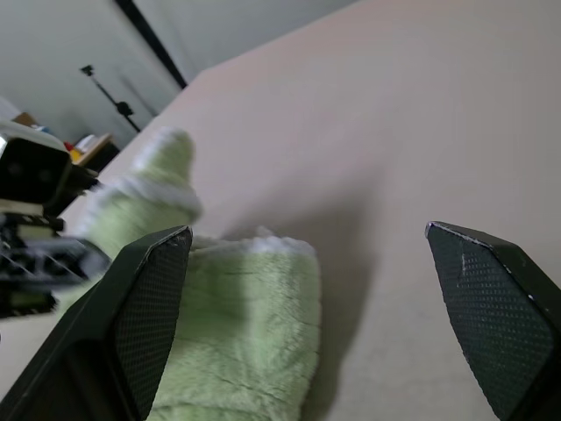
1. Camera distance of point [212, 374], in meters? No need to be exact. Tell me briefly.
Point [212, 374] lies at roughly 0.16 m from the camera.
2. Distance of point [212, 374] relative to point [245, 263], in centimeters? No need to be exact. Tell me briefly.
Measured point to point, point [245, 263] and point [212, 374] are 5 cm apart.
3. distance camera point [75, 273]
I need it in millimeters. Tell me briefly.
The depth of point [75, 273] is 180 mm.
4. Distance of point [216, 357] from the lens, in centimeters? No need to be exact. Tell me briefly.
Point [216, 357] has a depth from the camera of 17 cm.
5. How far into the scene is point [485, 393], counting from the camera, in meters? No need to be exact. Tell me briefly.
Point [485, 393] has a depth from the camera of 0.07 m.
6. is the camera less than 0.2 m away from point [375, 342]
Yes
